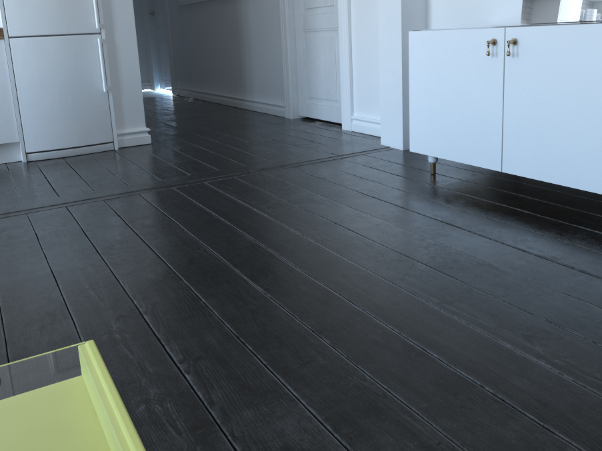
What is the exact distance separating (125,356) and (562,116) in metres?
1.77

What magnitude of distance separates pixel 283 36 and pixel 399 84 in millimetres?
1817

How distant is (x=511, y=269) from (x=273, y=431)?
39.8 inches

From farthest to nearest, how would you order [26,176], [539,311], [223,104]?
[223,104]
[26,176]
[539,311]

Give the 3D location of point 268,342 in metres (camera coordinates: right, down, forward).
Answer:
(-0.08, 0.29, 1.51)

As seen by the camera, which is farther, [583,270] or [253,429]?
[583,270]

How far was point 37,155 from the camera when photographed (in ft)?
12.7

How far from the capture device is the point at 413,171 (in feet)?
10.2

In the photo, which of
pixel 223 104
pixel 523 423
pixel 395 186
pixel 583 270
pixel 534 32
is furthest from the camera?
pixel 223 104

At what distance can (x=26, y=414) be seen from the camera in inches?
332

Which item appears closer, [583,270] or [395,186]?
[583,270]

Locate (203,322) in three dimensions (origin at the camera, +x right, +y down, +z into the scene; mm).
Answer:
(-263, 260, 1624)

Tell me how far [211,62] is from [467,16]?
397 centimetres

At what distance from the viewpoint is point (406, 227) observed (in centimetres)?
229

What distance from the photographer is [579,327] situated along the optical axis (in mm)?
1514

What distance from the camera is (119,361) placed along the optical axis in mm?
1459

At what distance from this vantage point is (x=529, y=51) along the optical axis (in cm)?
227

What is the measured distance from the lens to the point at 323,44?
4615 mm

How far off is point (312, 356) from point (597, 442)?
606 millimetres

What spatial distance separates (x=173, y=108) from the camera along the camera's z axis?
632cm

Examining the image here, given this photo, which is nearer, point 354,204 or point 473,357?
point 473,357

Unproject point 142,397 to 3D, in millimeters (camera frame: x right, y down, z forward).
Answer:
(-343, 369, 1315)

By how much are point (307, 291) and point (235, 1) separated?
4689 mm
